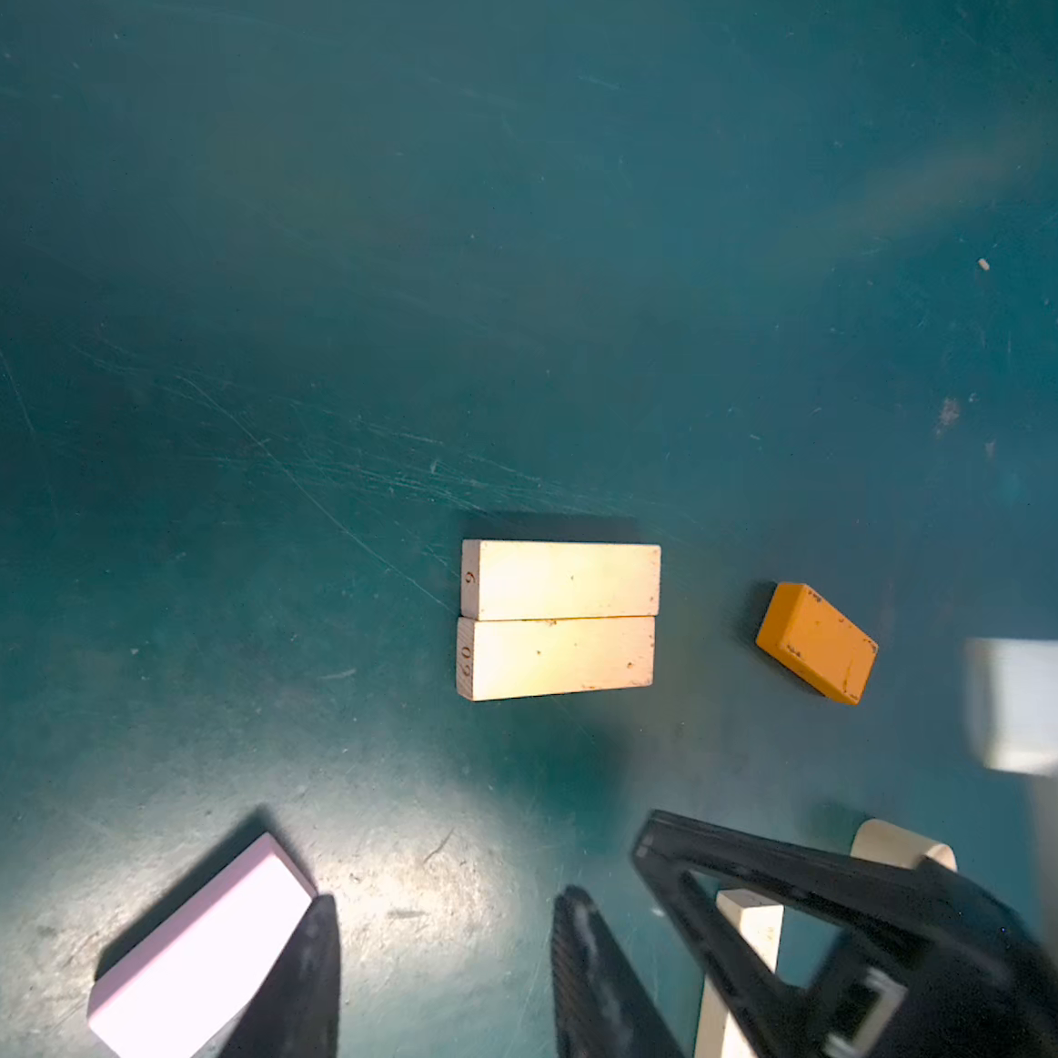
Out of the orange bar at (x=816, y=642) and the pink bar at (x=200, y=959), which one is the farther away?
The orange bar.
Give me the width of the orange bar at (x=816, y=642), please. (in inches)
1.3 inches.
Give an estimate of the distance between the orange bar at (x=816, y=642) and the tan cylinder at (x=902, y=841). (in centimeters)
11.1 centimeters.
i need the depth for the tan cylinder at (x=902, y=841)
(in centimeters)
28.8 centimeters.
